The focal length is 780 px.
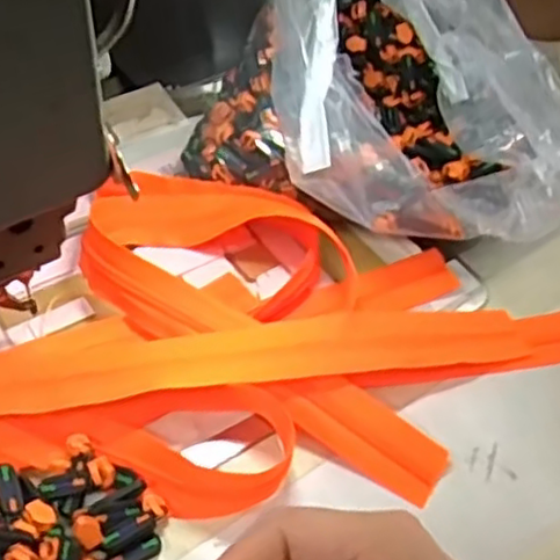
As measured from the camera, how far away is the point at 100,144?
0.30 m

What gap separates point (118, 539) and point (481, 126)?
0.29m

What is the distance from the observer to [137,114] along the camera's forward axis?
544 millimetres

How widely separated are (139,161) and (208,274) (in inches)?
4.32

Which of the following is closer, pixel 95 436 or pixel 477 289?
pixel 95 436

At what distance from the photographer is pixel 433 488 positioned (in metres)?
0.38

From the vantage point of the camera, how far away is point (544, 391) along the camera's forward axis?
42.7cm

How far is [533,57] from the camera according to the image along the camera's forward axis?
43.6cm

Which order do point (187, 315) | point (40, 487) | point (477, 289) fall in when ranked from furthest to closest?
point (477, 289)
point (187, 315)
point (40, 487)

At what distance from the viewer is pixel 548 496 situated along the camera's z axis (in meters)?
0.39

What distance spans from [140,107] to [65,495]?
0.30 metres

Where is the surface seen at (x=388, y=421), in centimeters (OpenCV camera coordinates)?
(5.5, 7.1, 39.2)

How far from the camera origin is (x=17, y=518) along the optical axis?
1.111 feet

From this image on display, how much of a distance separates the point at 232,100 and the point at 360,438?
0.704 ft

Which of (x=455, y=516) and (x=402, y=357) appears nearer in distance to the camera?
(x=455, y=516)

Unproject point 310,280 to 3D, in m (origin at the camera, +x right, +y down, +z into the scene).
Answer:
(0.018, 0.000, 0.453)

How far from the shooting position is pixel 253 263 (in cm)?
46.8

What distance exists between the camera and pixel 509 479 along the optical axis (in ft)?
1.29

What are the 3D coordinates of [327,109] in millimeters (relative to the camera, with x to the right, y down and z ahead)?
(25, -88, 401)

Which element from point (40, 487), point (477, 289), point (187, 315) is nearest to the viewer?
point (40, 487)

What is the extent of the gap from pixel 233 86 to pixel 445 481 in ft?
0.85

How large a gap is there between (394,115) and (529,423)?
0.21m

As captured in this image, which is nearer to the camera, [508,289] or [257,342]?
[257,342]
